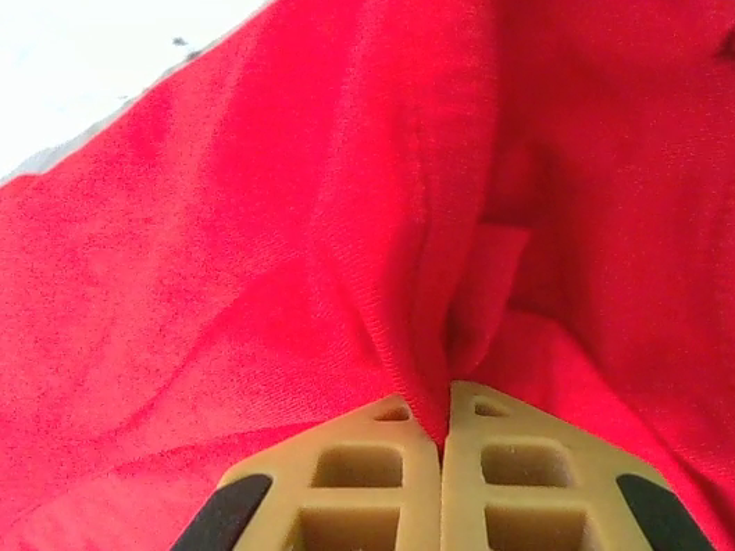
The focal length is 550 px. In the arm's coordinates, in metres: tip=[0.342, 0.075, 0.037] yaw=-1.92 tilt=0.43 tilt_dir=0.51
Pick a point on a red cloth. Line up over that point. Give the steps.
Red cloth: pixel (417, 163)
Going straight down, the gripper lands at: (460, 388)
Error right in the image ≈ -0.005 m
Error up in the image ≈ 0.042 m
Image right, in the arm's axes = (cos(yaw), sin(yaw)) = (cos(-1.92), sin(-1.92)) = (-0.342, -0.940)
Image up, in the arm's axes = (-sin(yaw), cos(yaw)) = (0.940, -0.342)
Move = error right · image right + error up · image up = -0.005 · (-0.342, -0.940) + 0.042 · (0.940, -0.342) = (0.041, -0.010) m
Goal = tip + move = (0.342, 0.075) + (0.041, -0.010) = (0.383, 0.065) m
Distance to move = √(0.041² + (-0.010)²) = 0.042 m
Lined up before the move (within 0.02 m)? 0.042 ≥ 0.02, so no
